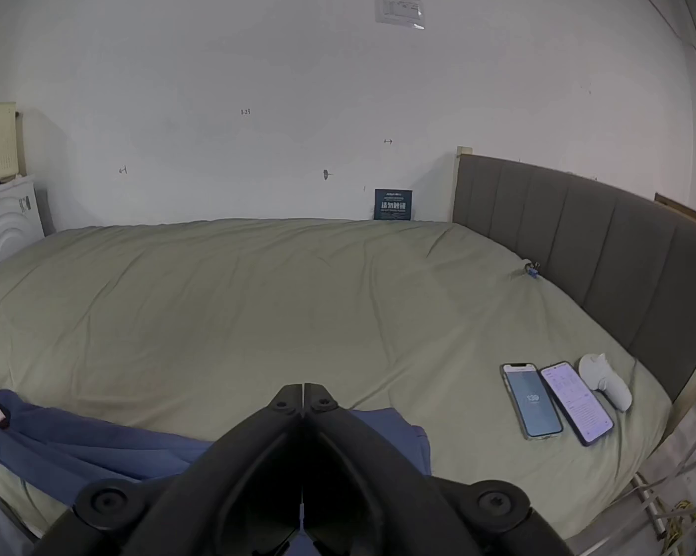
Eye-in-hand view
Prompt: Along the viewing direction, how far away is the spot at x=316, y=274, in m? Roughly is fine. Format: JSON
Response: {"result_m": 0.67}

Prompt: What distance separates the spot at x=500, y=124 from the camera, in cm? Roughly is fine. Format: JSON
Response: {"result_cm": 114}

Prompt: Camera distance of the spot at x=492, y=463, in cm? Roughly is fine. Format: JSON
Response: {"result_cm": 27}

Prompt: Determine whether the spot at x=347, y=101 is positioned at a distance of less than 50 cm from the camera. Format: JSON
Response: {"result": false}

